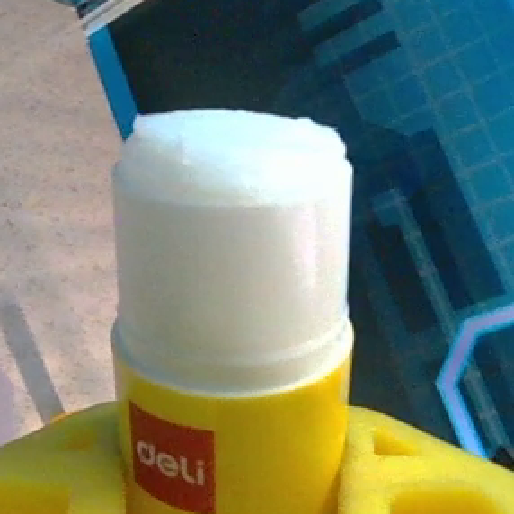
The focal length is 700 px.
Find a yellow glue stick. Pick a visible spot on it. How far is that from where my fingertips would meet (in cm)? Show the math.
Where the fingertips would meet: pixel (232, 452), depth ~ 9.3 cm
Yellow glue stick: pixel (232, 200), depth ~ 5.9 cm
Ahead = object depth - fingertip depth = 5.9 - 9.3 = -3.4 cm
Right of the fingertips ~ 0.0 cm
Down from the fingertips ~ -3.4 cm
Straight-line distance = sqrt(ahead**2 + right**2 + down**2) = sqrt((-3.4)**2 + 0.0**2 + (-3.4)**2) = 4.8 cm
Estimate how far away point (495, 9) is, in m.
0.668
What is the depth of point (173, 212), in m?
0.060
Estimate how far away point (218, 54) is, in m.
0.802
